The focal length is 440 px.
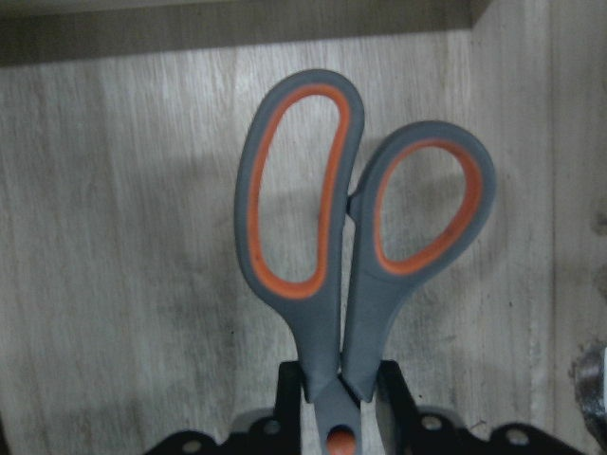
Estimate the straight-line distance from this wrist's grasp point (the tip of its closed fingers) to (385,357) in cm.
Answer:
4.8

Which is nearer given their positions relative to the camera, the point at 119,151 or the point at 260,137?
the point at 260,137

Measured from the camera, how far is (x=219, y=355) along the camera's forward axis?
0.632 ft

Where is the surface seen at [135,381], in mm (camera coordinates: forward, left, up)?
(191, 73, -66)

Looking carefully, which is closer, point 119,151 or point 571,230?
point 571,230

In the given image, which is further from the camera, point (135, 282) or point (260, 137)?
point (135, 282)

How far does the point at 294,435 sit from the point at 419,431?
0.103ft

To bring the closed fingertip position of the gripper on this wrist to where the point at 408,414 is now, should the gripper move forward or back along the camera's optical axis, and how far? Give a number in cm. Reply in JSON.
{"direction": "back", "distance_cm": 4.1}

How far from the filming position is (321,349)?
0.466 feet

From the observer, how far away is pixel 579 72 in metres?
0.14

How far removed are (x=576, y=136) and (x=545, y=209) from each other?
30 mm

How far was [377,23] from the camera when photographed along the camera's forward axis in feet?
0.58

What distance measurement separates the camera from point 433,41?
18.0 cm

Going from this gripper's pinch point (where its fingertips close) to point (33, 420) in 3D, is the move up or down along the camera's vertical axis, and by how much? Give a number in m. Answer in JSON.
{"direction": "down", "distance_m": 0.025}

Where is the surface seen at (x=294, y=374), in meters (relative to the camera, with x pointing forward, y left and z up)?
(0.147, 0.003, -0.049)

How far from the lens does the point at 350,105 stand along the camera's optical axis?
0.14 metres

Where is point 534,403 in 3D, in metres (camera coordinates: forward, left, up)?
(0.173, -0.091, -0.069)

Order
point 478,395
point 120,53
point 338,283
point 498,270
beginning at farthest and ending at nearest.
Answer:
point 478,395 > point 498,270 > point 120,53 > point 338,283

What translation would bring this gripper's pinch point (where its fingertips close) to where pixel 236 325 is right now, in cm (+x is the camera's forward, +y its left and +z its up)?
(3.1, 4.2, 1.6)

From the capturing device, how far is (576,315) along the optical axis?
0.15 metres

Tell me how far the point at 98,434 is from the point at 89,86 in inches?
5.81

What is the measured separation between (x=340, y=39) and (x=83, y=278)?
14.2cm

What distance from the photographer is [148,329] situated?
18.7 cm

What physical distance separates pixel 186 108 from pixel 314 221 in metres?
0.07

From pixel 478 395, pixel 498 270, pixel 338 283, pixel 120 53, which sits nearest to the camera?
pixel 338 283

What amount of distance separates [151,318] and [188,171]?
0.07m

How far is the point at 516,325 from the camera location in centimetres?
18.2
